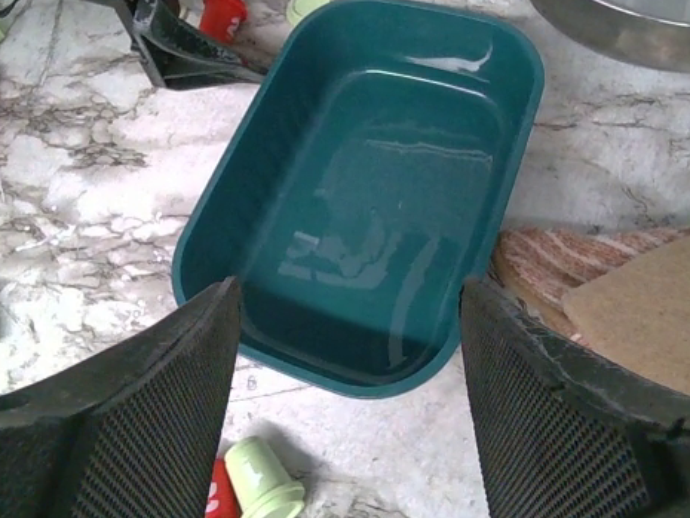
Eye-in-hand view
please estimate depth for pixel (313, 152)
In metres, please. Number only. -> 0.408
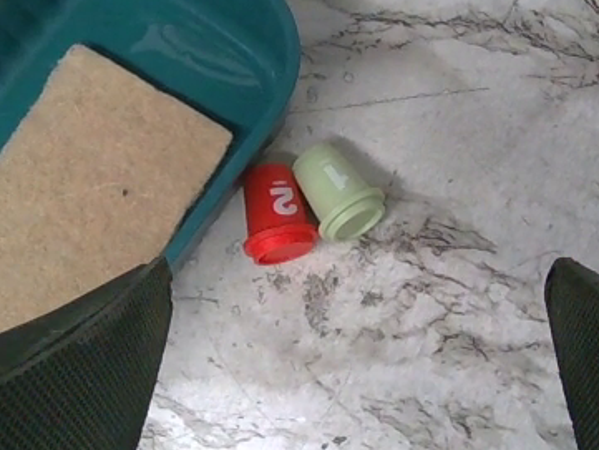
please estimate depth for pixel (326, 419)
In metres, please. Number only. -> 0.327
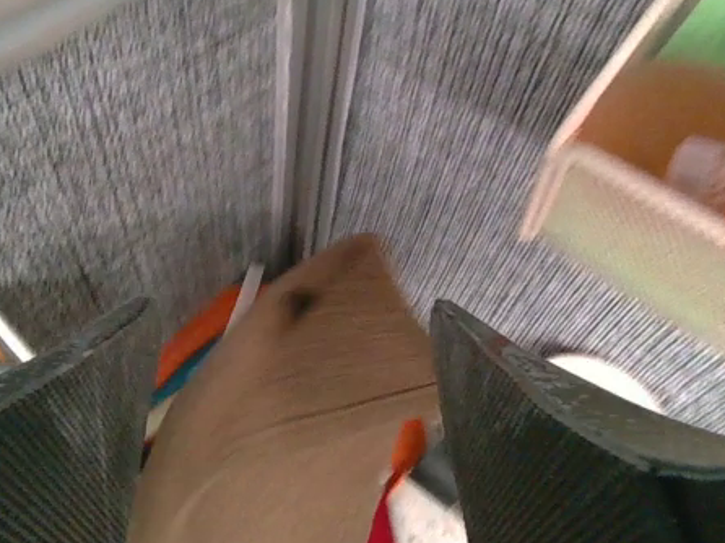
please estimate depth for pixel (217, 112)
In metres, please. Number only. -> 0.402
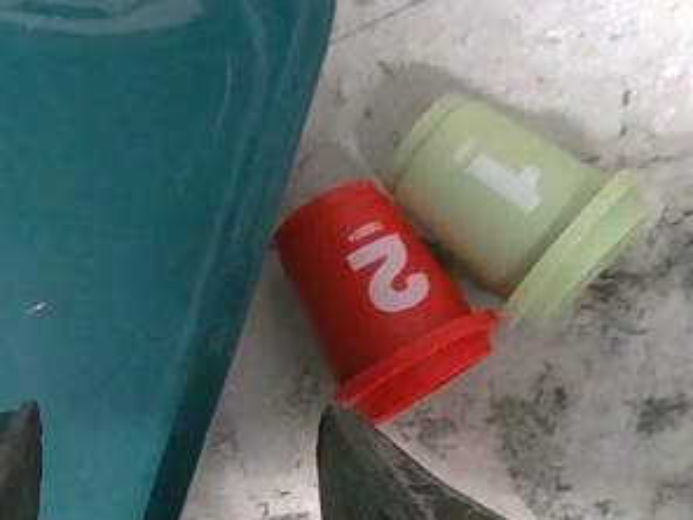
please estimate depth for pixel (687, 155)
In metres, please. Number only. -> 0.208
